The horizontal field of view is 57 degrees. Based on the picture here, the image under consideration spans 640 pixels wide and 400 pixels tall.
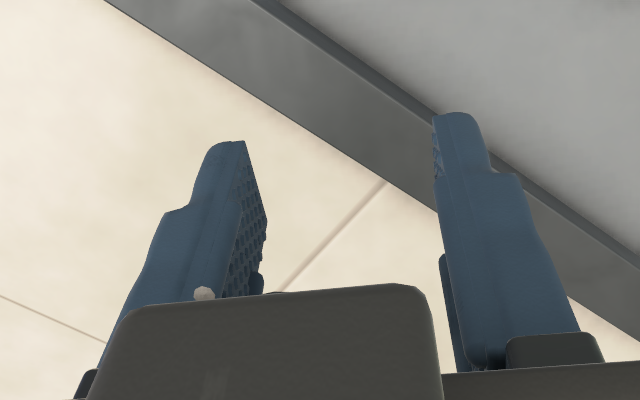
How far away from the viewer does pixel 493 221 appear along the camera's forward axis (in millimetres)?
108

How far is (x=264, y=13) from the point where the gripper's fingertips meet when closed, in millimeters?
196

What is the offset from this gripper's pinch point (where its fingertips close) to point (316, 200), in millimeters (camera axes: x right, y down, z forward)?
(-9, 8, 296)

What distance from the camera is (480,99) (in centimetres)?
37.6

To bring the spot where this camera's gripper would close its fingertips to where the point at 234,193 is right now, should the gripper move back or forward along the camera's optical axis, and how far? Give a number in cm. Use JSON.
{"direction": "back", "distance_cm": 2.2}

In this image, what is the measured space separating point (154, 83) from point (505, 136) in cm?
24.1

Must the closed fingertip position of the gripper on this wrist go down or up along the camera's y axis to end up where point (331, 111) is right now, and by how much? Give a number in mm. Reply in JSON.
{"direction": "up", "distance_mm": 47}

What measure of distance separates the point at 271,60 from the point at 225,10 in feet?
0.123

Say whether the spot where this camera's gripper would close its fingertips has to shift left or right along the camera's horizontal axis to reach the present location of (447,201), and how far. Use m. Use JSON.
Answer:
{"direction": "right", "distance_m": 0.019}

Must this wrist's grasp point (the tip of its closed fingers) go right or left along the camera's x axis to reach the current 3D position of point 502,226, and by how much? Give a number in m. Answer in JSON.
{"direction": "right", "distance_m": 0.027}

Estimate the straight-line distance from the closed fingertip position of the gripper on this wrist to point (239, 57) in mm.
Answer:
204

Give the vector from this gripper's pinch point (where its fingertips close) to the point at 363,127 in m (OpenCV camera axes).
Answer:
(0.021, -0.037, 0.206)

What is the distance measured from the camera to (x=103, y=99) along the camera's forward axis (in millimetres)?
411

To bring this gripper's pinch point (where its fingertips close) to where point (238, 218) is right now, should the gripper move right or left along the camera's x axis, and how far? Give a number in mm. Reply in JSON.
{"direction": "left", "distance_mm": 24}

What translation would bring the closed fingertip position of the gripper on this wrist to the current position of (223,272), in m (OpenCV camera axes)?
(-0.025, 0.022, -0.044)

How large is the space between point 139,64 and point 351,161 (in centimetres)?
16.2

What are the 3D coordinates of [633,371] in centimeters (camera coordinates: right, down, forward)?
(3.6, 2.0, 6.8)

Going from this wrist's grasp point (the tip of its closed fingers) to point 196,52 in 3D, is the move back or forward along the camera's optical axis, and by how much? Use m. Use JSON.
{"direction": "forward", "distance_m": 0.182}

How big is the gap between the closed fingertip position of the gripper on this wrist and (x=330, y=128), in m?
0.210

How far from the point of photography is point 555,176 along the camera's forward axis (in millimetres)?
407
